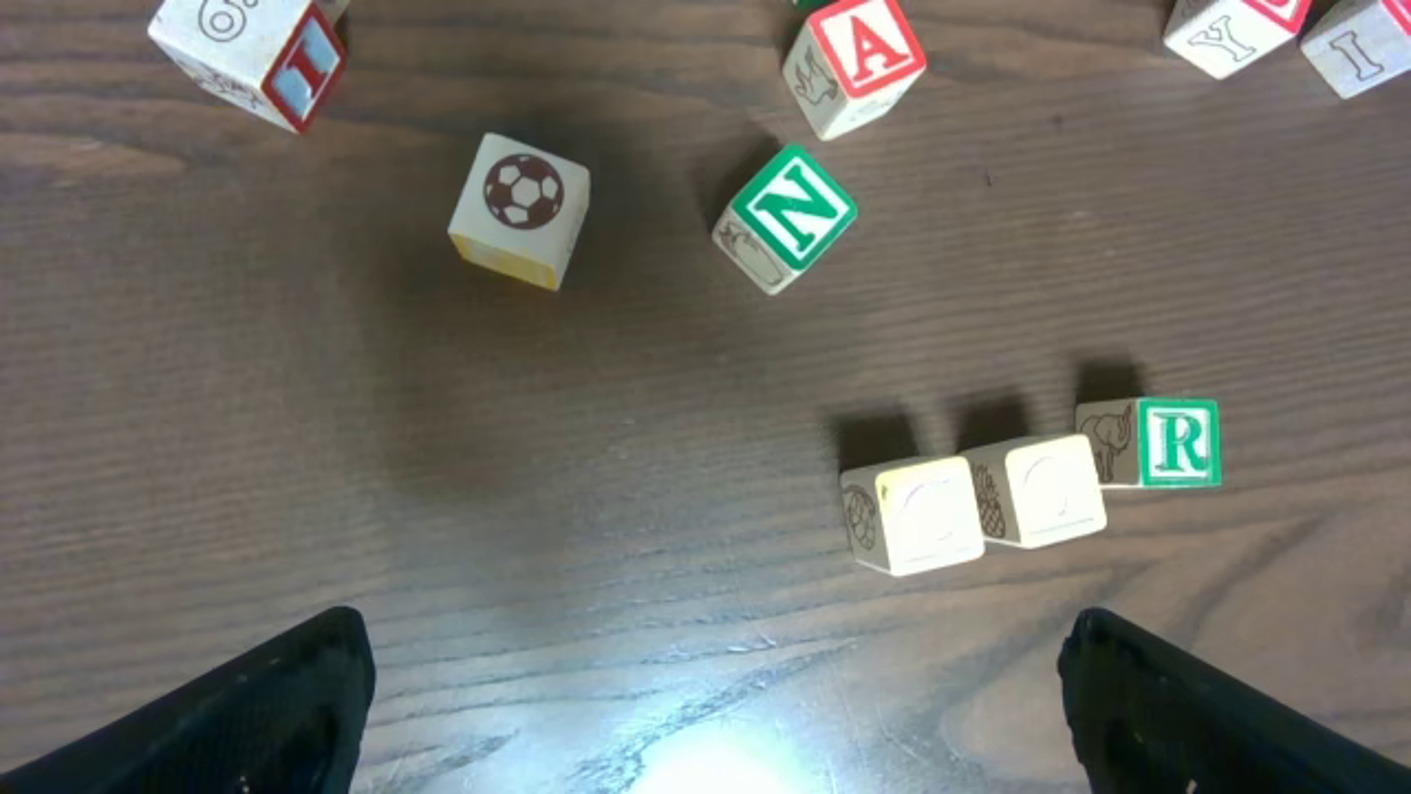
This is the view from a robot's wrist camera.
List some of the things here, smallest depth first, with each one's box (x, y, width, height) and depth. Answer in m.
- wooden alphabet block: [148, 0, 198, 132]; 0.188 m
- wooden alphabet block: [448, 135, 143, 156]; 0.193 m
- wooden alphabet block: [840, 457, 143, 121]; 0.205 m
- wooden alphabet block: [712, 146, 146, 150]; 0.207 m
- wooden alphabet block: [961, 434, 146, 115]; 0.212 m
- wooden alphabet block: [783, 0, 143, 141]; 0.214 m
- wooden alphabet block: [1076, 397, 145, 93]; 0.221 m

